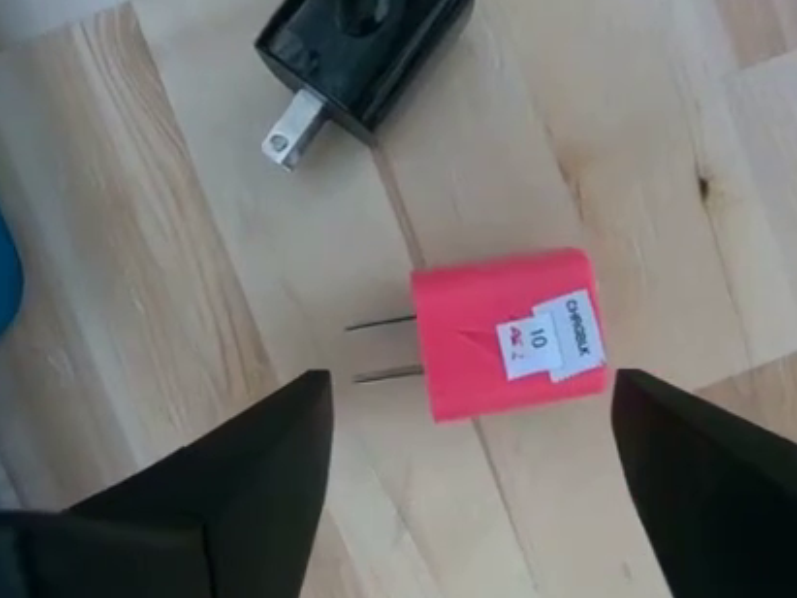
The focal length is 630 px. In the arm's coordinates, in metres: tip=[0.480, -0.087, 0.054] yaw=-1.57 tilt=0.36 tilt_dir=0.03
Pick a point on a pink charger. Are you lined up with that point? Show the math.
Pink charger: at (514, 354)
Where the gripper would land: (471, 382)
Gap right in the image ~ 0.009 m
Gap up in the image ~ 0.005 m
Image right, in the arm's axes = (cos(yaw), sin(yaw)) = (cos(-1.57), sin(-1.57)) = (0.001, -1.000)
Image up, in the arm's axes = (-sin(yaw), cos(yaw)) = (1.000, 0.001)
Move = gap right * image right + gap up * image up = 0.009 * (0.001, -1.000) + 0.005 * (1.000, 0.001) = (0.005, -0.009) m
Target = tip + move = (0.480, -0.087) + (0.005, -0.009) = (0.485, -0.096) m
Distance to move = sqrt(0.005**2 + (-0.009)**2) = 0.010 m
Lined up (within 0.02 m)? 0.010 < 0.02, so yes
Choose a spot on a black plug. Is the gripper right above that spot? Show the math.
Black plug: at (375, 4)
Where the gripper would land: (471, 382)
Gap right in the image ~ -0.020 m
Gap up in the image ~ 0.077 m
Image right, in the arm's axes = (cos(yaw), sin(yaw)) = (cos(-1.57), sin(-1.57)) = (0.001, -1.000)
Image up, in the arm's axes = (-sin(yaw), cos(yaw)) = (1.000, 0.001)
Move = gap right * image right + gap up * image up = -0.020 * (0.001, -1.000) + 0.077 * (1.000, 0.001) = (0.077, 0.020) m
Target = tip + move = (0.480, -0.087) + (0.077, 0.020) = (0.557, -0.067) m
Distance to move = sqrt(0.077**2 + 0.020**2) = 0.080 m
Lined up (within 0.02 m)? 0.080 >= 0.02, so no
